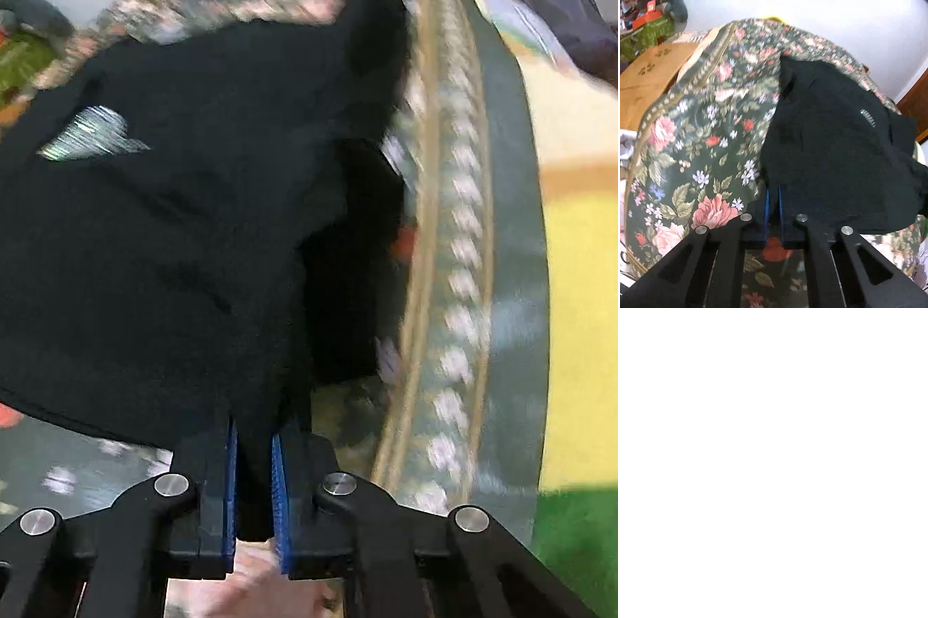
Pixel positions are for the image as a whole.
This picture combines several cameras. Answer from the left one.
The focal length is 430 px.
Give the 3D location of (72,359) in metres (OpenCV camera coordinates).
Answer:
(-0.103, 0.023, 0.166)

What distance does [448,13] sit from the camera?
252 millimetres

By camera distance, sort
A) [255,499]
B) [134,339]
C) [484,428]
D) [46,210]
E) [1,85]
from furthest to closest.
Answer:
[1,85] → [46,210] → [134,339] → [484,428] → [255,499]

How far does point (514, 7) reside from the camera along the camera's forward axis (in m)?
0.392

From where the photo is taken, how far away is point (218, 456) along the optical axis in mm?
88

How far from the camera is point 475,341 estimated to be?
162mm

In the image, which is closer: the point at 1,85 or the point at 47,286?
the point at 47,286

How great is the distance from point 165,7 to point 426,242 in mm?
729

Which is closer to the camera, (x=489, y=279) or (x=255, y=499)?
(x=255, y=499)

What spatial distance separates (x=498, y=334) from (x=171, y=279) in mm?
138

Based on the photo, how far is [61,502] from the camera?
5.28 inches

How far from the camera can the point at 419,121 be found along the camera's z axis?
0.715 ft

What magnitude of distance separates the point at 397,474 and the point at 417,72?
222 mm

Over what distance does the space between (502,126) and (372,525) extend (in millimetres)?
207

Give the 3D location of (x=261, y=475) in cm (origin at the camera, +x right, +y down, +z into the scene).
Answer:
(-1.1, 4.0, 9.7)

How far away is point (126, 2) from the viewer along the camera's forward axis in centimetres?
63.9

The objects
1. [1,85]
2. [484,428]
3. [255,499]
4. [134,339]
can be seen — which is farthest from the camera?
[1,85]

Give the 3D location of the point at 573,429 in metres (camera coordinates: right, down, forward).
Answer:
(0.097, 0.043, 0.129)

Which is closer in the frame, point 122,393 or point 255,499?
point 255,499

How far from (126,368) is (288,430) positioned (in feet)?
0.302

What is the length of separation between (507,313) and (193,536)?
0.144 meters

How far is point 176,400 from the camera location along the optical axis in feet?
0.505

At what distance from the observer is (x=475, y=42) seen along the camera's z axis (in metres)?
0.222
